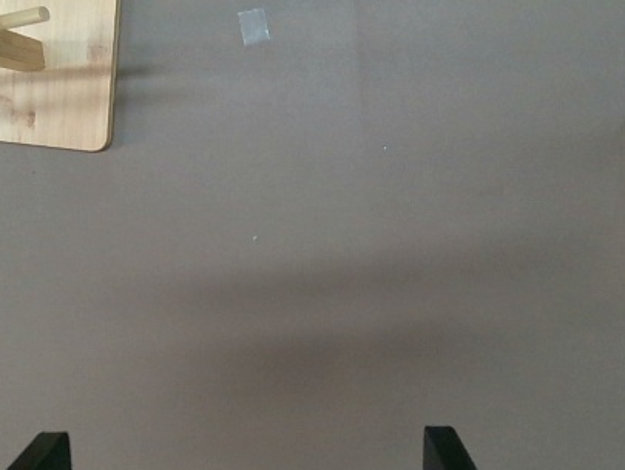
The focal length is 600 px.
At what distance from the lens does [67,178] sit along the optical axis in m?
0.56

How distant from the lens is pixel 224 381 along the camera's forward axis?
0.59 metres

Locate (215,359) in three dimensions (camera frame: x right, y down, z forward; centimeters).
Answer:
(-9.5, 12.0, 58.3)

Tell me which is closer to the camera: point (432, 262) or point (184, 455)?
point (432, 262)

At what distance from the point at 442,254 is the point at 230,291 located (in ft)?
0.66

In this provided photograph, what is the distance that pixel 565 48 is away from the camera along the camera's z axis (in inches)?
20.90

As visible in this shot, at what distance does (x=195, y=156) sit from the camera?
1.815 ft

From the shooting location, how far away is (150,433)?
596 millimetres

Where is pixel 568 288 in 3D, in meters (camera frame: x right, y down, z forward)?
(0.237, 0.049, 0.564)

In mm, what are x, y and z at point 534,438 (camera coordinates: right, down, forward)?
(213, 195, 587)

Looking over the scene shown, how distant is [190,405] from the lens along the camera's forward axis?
591 millimetres

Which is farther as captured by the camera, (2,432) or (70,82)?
(2,432)

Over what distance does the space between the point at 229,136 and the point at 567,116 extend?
306mm

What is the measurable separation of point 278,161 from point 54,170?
0.704 feet

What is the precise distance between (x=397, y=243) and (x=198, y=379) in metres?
0.23

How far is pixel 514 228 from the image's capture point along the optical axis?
1.826 ft

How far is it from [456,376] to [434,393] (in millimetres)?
26

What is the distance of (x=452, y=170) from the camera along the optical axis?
0.55 m

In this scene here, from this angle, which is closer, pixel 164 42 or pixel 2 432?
pixel 164 42

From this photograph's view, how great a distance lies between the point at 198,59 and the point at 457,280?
31.5 centimetres

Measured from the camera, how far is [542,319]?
0.57m
